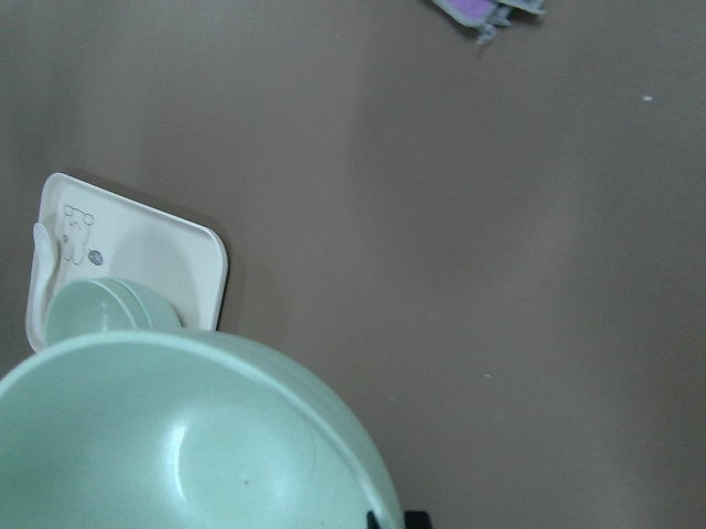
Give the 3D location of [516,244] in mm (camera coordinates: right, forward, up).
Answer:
(104, 327, 12)

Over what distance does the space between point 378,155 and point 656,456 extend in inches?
10.25

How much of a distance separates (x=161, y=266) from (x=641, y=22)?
0.439 meters

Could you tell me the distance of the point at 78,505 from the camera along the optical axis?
7.45 inches

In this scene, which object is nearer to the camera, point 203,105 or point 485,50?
point 485,50

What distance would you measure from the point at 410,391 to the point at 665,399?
158 mm

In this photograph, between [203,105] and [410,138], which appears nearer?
[410,138]

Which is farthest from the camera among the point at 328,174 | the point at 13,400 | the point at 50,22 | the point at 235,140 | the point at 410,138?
the point at 50,22

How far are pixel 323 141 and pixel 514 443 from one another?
0.852 feet

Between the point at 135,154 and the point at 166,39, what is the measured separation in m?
0.119

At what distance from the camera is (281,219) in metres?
0.428

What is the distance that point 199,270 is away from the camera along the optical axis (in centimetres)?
47.8

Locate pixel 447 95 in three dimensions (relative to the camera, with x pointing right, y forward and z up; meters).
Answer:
(0.064, 0.350, 0.115)

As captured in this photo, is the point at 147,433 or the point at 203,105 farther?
the point at 203,105

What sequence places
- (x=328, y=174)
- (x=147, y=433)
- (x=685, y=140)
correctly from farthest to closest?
(x=328, y=174) > (x=685, y=140) > (x=147, y=433)

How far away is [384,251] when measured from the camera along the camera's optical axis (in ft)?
1.240

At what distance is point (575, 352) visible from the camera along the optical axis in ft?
1.018

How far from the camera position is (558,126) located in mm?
313

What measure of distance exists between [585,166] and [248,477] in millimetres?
252

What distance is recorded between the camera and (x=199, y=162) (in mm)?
478

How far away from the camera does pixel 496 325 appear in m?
0.335

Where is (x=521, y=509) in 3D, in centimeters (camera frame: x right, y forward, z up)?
(10.8, 32.9, -16.0)

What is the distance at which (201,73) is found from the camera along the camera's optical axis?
0.475 meters
